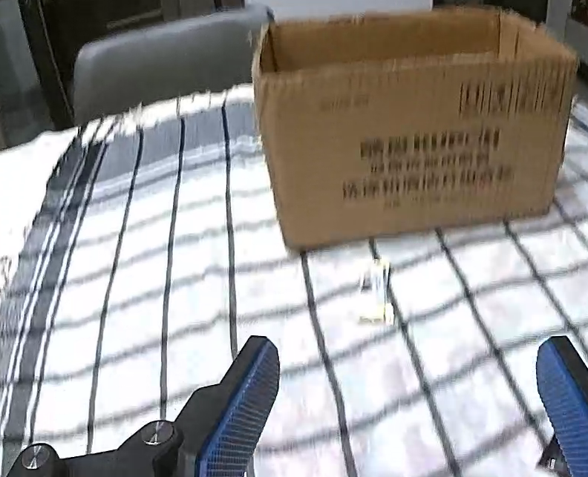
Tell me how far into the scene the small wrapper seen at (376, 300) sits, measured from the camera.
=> 32.0 centimetres
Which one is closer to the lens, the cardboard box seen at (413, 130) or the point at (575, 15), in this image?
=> the cardboard box seen at (413, 130)
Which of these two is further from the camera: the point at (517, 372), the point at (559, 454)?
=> the point at (517, 372)
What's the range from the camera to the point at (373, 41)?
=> 39.7 centimetres
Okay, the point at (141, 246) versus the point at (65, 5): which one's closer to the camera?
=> the point at (141, 246)
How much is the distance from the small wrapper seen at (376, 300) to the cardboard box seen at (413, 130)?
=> 12.4 centimetres
